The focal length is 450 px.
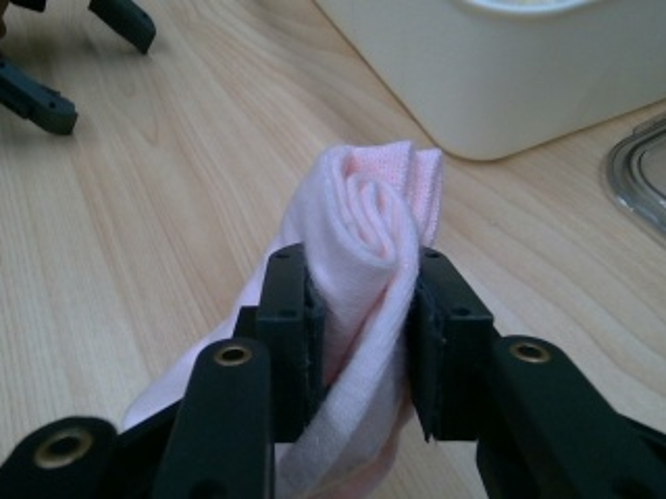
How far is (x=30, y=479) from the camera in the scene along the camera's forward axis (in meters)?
0.049

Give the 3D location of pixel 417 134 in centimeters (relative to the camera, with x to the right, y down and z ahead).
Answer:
(4.2, -5.8, 23.0)

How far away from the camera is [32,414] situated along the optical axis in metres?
0.156

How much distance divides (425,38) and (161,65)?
170mm

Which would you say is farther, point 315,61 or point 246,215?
point 315,61

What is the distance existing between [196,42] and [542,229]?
237mm

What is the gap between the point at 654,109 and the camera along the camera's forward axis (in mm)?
231

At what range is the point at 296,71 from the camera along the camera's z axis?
0.265 meters

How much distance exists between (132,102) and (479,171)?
7.67 inches

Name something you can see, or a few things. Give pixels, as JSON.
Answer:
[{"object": "rolled pink cloth", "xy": [365, 223]}]

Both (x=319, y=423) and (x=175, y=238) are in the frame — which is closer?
(x=319, y=423)

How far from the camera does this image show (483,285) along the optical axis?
0.180 meters

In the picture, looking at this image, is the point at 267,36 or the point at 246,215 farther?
the point at 267,36

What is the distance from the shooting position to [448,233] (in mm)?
195

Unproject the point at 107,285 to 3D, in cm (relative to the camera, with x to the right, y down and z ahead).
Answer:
(-9.4, 1.5, 18.5)

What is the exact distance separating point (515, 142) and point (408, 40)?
2.61 inches

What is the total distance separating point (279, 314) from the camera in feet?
0.233

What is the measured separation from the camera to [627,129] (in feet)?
0.739
